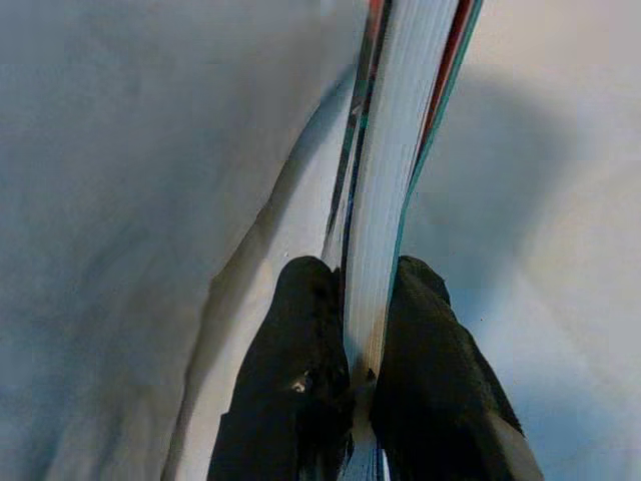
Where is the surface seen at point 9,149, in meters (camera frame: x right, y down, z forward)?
(-0.132, -0.038, 0.171)

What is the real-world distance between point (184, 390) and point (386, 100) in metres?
0.253

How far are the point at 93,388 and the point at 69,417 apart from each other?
15mm

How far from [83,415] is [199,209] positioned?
11.6 centimetres

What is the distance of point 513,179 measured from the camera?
241mm

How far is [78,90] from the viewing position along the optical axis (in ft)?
0.612

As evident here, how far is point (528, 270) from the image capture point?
0.215 meters

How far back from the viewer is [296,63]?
0.276 meters

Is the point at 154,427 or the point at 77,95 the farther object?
the point at 154,427

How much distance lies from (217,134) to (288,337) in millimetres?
190

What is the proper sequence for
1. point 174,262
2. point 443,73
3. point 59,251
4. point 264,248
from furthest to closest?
point 264,248 > point 174,262 > point 59,251 > point 443,73

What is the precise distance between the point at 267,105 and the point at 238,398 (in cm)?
22.7

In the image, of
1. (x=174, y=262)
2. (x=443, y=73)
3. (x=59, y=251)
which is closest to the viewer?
(x=443, y=73)

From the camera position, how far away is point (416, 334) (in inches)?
2.55

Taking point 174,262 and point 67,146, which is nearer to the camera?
point 67,146

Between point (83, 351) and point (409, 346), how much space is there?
0.177m

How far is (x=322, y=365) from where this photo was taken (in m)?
0.060

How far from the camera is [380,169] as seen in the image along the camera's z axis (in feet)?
0.206

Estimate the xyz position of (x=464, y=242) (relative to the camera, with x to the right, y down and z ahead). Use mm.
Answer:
(83, 2, 235)

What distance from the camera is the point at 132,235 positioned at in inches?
7.69

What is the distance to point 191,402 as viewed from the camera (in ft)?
0.878

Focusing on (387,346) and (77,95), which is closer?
(387,346)

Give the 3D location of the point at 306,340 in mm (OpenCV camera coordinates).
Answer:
(-2, 16, 63)
